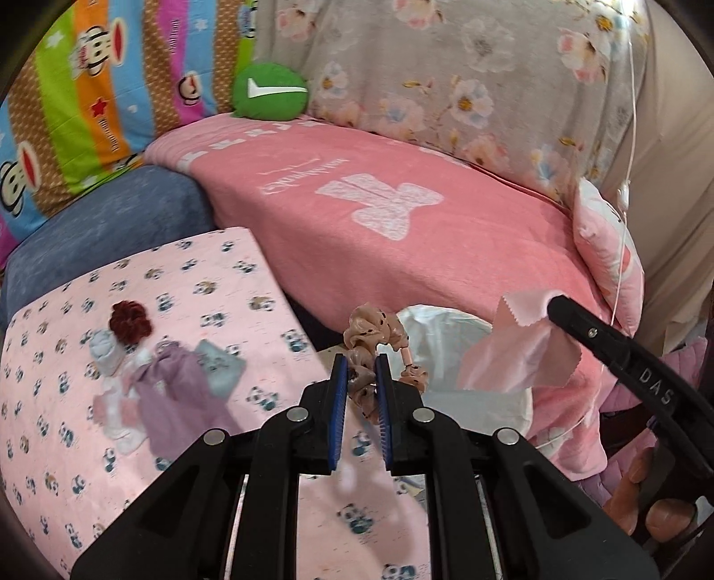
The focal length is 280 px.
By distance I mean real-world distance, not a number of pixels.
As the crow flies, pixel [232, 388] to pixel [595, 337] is 32.8 cm.
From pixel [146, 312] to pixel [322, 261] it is 32.4 cm.
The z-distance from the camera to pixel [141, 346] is 27.5 cm.
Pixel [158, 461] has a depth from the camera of 18.8 cm.
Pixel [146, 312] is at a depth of 31.0 cm.
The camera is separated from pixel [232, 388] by 27.3 cm.
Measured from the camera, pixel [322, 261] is 50.5 cm away.
